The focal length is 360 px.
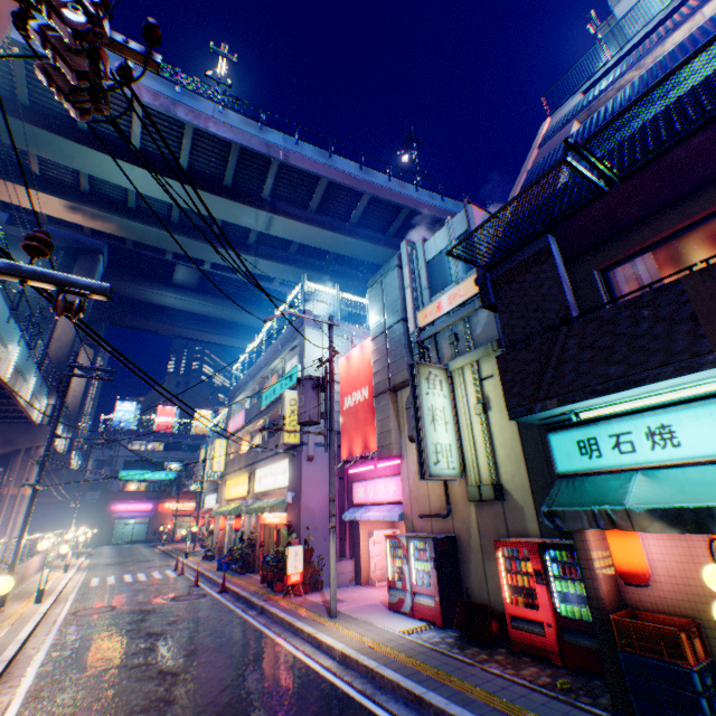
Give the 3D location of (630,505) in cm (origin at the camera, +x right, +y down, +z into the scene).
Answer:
(371, 200, 488)

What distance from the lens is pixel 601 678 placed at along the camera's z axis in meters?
6.21

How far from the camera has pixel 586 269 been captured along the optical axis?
6.93 m

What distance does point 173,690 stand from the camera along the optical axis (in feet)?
22.4

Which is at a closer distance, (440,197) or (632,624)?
(632,624)

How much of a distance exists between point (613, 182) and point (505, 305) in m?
2.47

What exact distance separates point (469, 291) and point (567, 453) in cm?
620

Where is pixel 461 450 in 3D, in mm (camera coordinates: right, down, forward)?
(3085, 2751, 10672)

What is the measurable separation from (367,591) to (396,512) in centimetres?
364

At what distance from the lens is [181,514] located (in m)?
54.9

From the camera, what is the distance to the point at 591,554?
19.4 ft

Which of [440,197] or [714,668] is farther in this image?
[440,197]

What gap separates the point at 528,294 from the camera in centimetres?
655

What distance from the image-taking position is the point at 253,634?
9.80m

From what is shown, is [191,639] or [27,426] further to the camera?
[27,426]

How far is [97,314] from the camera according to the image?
4053 centimetres

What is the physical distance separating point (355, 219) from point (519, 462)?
24449 mm

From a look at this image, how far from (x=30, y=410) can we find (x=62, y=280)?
93.2 ft

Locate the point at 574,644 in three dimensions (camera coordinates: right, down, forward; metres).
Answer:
(3.96, 5.25, 6.55)

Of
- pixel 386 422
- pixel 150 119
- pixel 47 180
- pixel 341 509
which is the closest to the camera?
pixel 150 119

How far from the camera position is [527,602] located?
7512 mm

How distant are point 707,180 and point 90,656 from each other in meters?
15.9

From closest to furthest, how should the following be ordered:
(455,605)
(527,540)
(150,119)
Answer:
(150,119) < (527,540) < (455,605)
